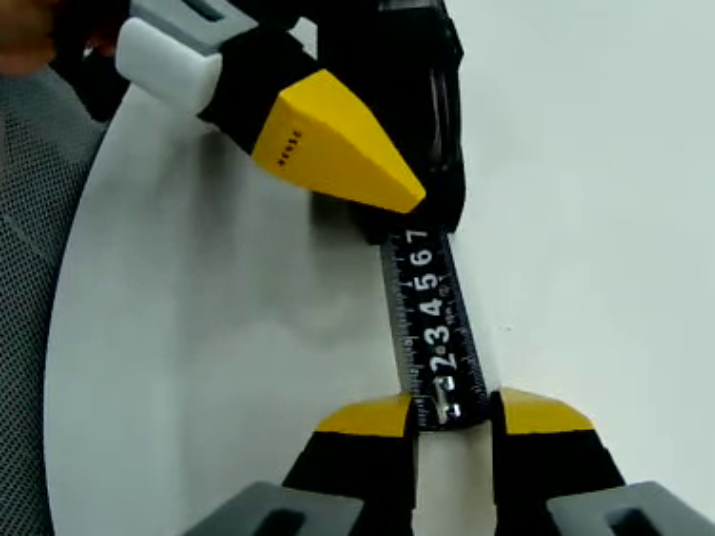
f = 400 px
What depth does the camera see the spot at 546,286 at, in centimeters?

14.1 cm

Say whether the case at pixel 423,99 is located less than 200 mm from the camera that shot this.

yep

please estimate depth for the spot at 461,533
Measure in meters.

0.112 m

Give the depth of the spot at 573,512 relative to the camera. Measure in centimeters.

5.3 cm

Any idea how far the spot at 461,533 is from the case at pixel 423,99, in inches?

5.6 in

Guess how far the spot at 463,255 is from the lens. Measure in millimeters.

153 mm

